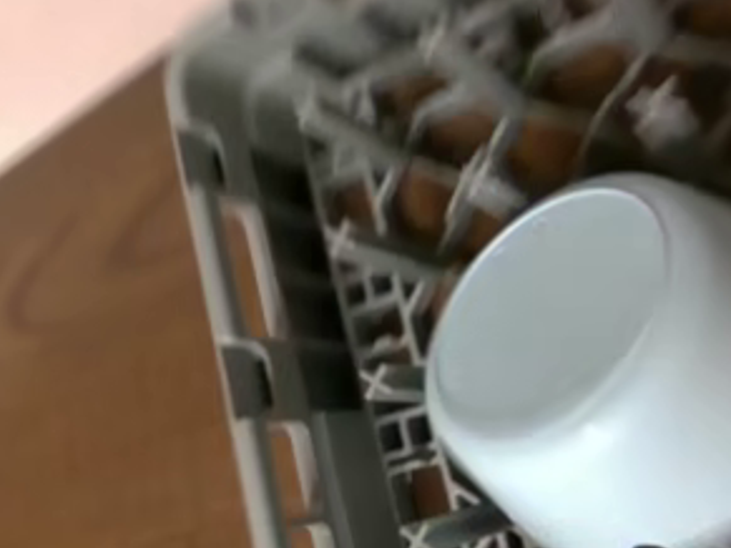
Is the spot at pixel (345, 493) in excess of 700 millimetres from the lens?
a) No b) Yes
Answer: a
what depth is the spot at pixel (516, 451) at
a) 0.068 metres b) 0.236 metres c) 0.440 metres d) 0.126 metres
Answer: b
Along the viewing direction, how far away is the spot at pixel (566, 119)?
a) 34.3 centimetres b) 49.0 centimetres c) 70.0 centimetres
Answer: a
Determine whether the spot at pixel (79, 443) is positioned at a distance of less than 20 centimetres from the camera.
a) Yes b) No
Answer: b
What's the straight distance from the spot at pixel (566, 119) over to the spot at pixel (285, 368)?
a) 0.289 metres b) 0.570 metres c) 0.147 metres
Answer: c
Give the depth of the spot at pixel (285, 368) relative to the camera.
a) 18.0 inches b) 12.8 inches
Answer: b
